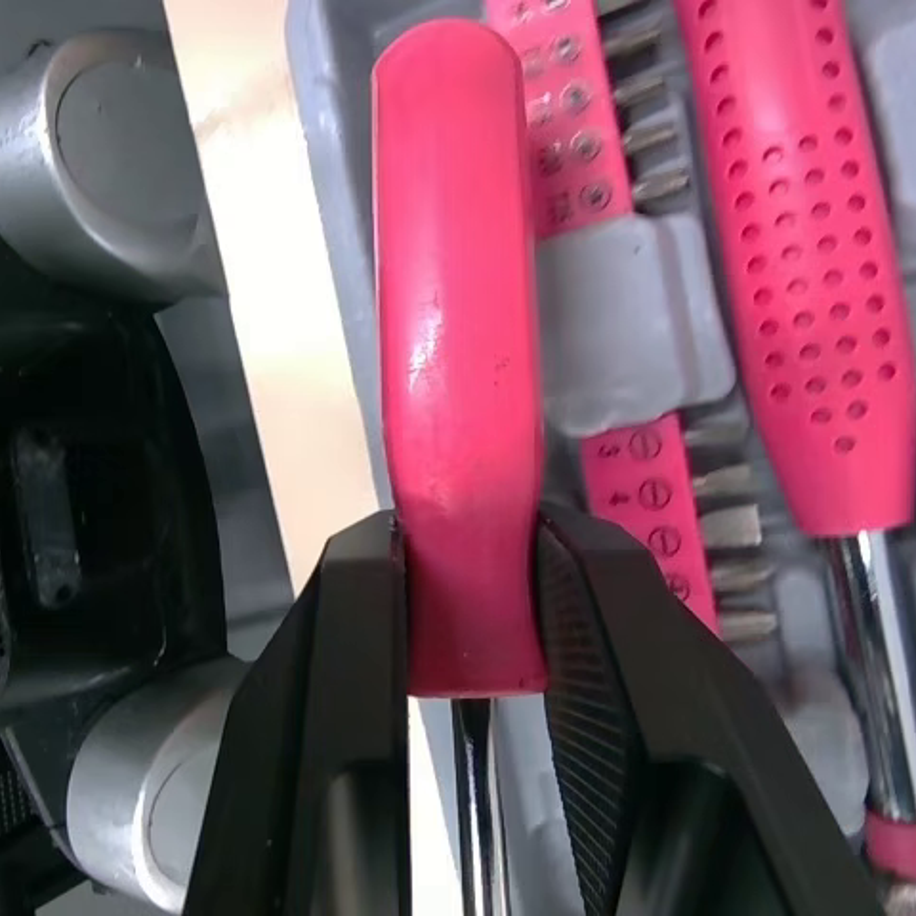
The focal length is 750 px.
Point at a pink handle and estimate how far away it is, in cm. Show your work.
Position in the image: (453, 228)
Opposite edges: (383, 362), (537, 355)
Apparent size = √((537 - 383)² + (362 - 355)²) = 154 px
True size ≈ 1.8 cm
Depth = focal length · true size / apparent size = 750 · 1.8 / 154 = 8.8 cm
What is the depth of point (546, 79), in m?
0.116
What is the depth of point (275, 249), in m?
0.160
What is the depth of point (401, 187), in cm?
9.0
